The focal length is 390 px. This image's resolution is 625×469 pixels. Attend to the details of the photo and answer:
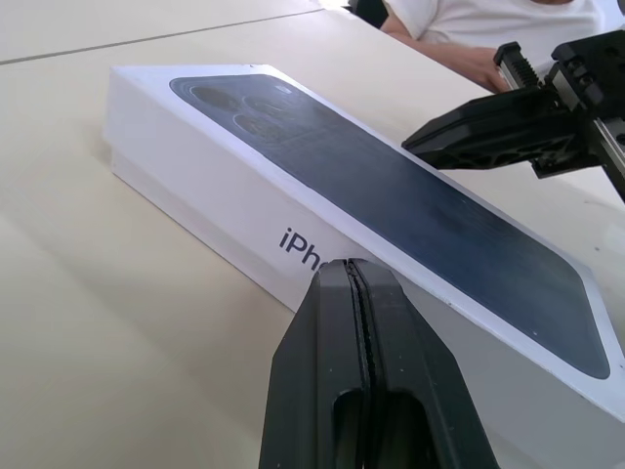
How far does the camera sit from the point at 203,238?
0.426 feet

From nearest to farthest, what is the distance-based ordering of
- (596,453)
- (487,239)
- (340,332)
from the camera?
(340,332) → (596,453) → (487,239)

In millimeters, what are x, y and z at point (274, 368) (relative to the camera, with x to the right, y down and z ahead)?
(-6, 22, 65)

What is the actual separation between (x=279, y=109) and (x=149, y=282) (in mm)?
82

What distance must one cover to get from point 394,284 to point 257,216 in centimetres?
4.8

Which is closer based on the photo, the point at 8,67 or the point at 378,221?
the point at 378,221

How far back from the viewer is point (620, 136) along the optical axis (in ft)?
0.488

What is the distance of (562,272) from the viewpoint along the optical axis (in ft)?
0.498

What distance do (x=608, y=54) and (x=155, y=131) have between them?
0.601ft

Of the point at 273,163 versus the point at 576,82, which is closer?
the point at 273,163

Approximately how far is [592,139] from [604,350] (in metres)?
0.093

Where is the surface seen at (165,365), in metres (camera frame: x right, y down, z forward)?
(-0.038, 0.034, 0.099)

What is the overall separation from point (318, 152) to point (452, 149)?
74mm

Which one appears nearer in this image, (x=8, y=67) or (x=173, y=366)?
(x=173, y=366)

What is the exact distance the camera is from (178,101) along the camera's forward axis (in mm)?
117

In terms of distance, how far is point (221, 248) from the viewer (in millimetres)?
128

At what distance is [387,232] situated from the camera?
11.0 cm

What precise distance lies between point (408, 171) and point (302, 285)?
0.074m

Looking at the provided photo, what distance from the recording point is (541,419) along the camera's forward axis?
0.101 metres

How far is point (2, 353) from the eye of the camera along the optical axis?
89 millimetres

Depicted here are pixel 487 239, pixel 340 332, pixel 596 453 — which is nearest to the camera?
pixel 340 332

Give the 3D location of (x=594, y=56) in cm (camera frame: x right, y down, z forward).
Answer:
(11.7, -7.5, 15.7)

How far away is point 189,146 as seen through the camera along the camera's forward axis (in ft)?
0.376
